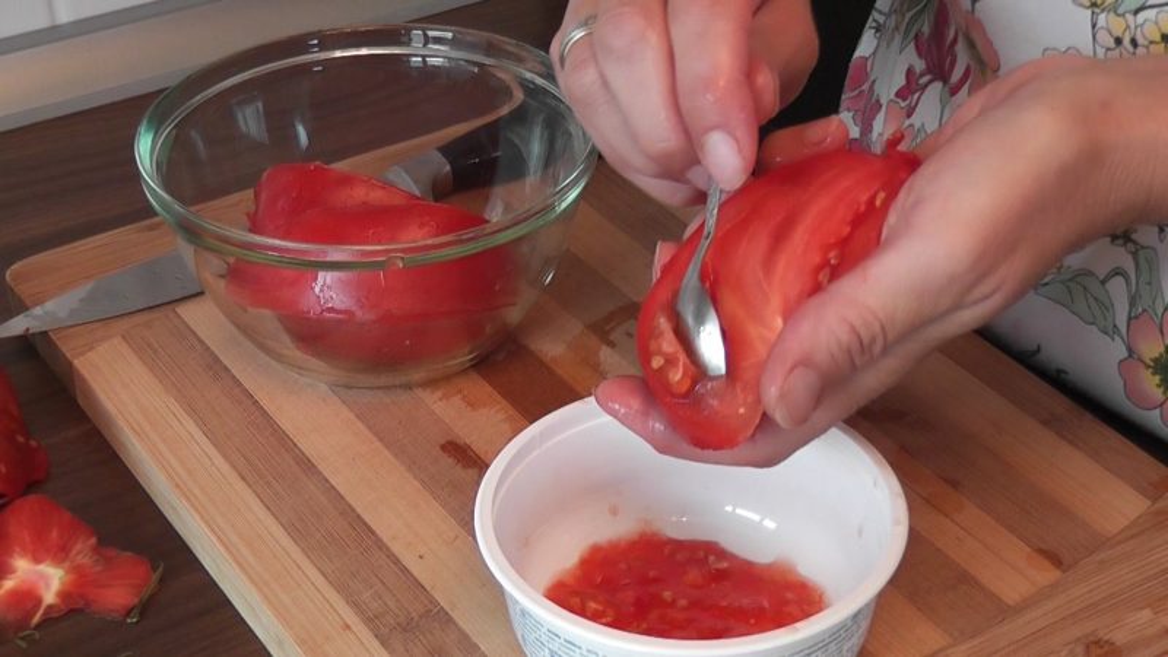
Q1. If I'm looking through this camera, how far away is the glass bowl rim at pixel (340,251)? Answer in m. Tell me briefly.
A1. The glass bowl rim at pixel (340,251) lies at roughly 0.884 m from the camera.

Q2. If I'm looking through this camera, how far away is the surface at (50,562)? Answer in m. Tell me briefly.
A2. The surface at (50,562) lies at roughly 0.865 m from the camera.

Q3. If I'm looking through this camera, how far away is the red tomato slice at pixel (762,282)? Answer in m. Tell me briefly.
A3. The red tomato slice at pixel (762,282) lies at roughly 0.802 m from the camera.

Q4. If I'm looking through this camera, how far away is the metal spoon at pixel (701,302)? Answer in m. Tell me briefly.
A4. The metal spoon at pixel (701,302) lies at roughly 0.812 m from the camera.

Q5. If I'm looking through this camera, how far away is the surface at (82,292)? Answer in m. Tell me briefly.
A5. The surface at (82,292) lies at roughly 0.990 m from the camera.

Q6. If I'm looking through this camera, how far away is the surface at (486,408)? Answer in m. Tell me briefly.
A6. The surface at (486,408) lies at roughly 0.940 m from the camera.

